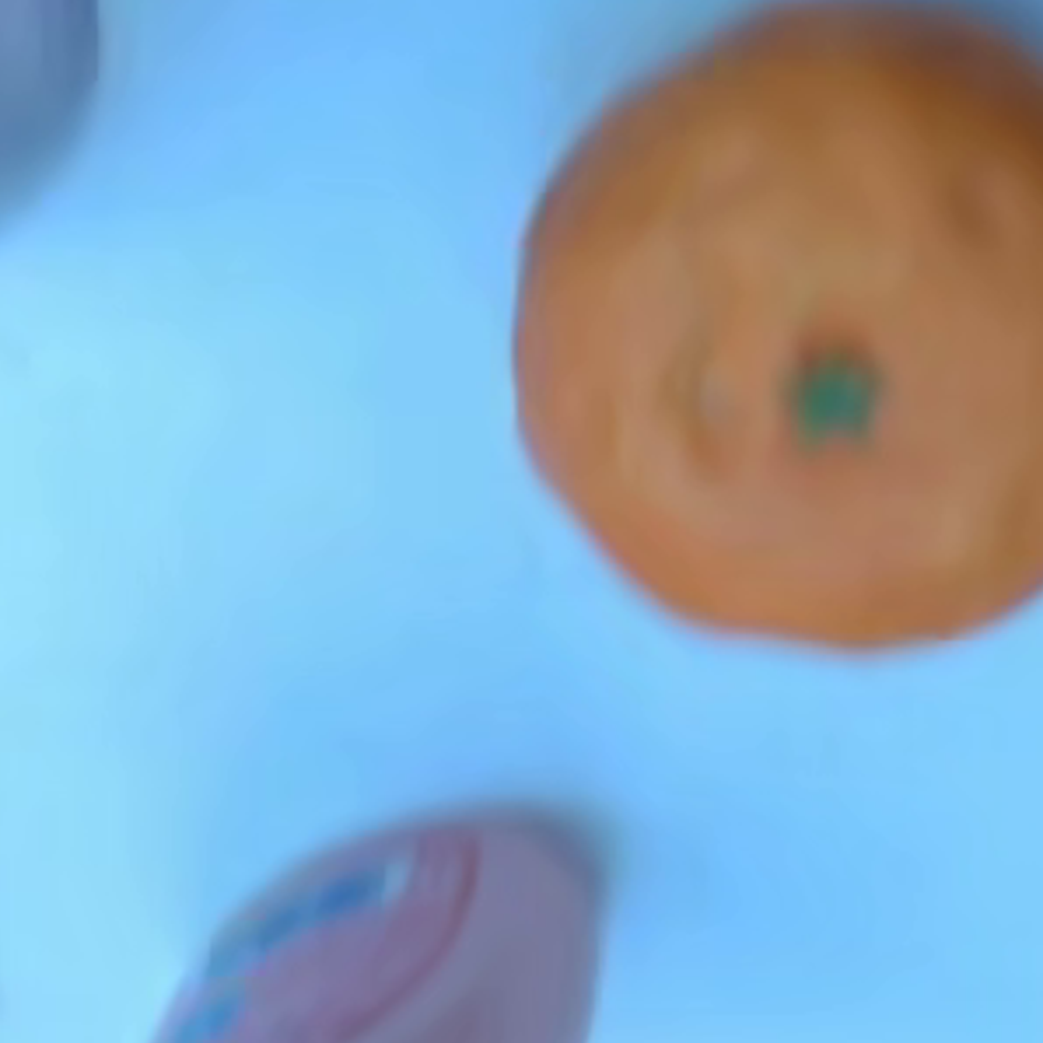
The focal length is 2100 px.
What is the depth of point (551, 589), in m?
0.277
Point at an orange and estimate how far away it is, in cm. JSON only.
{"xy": [852, 320], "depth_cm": 20.3}
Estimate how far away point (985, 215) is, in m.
0.205
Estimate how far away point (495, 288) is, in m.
0.270
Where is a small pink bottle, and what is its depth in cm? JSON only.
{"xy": [383, 950], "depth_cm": 24.9}
